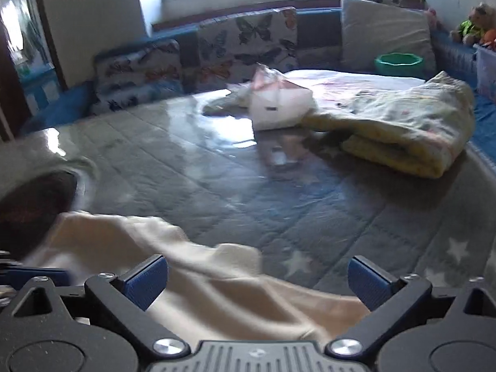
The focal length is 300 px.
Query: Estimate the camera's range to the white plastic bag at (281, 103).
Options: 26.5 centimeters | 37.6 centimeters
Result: 37.6 centimeters
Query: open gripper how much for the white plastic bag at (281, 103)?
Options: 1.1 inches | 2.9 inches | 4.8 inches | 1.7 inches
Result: 2.9 inches
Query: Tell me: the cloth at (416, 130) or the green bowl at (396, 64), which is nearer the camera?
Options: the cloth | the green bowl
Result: the cloth
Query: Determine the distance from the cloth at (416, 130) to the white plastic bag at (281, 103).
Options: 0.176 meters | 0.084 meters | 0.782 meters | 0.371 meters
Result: 0.176 meters
